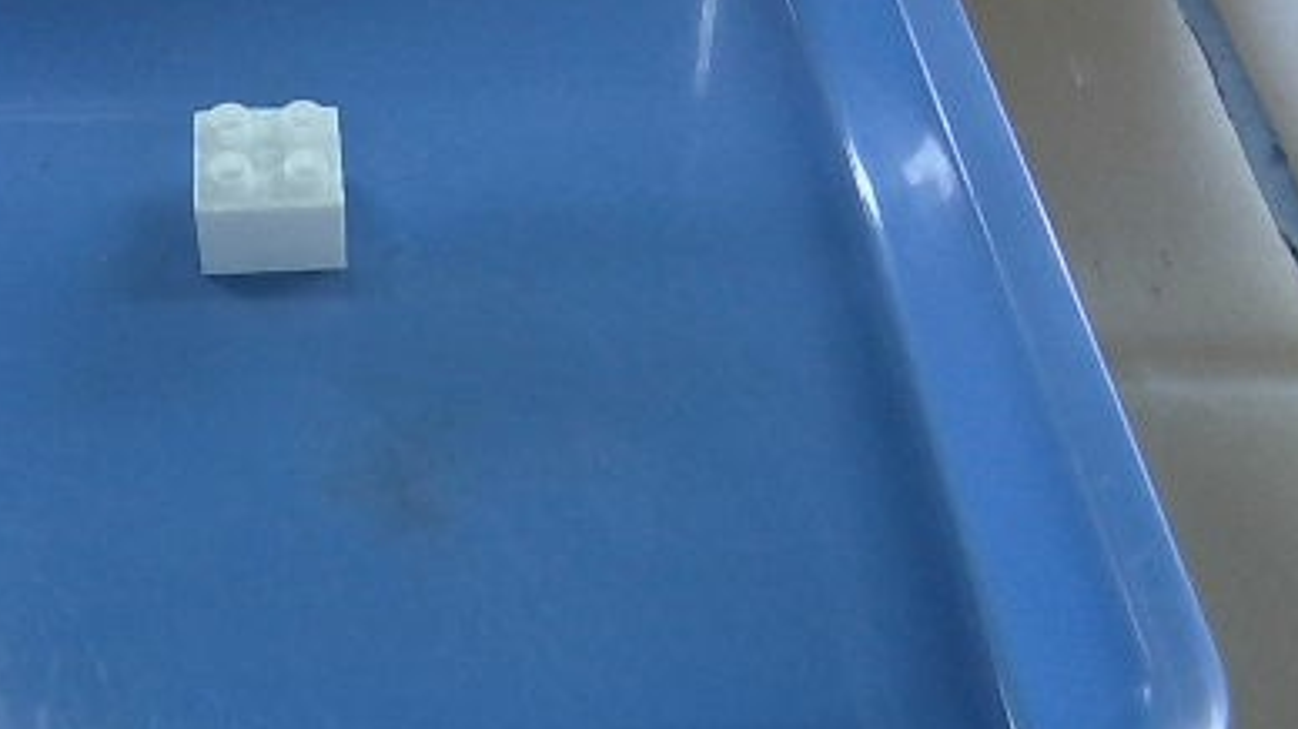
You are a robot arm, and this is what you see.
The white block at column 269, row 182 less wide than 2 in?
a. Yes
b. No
a.
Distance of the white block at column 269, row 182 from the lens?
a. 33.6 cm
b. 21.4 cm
a.
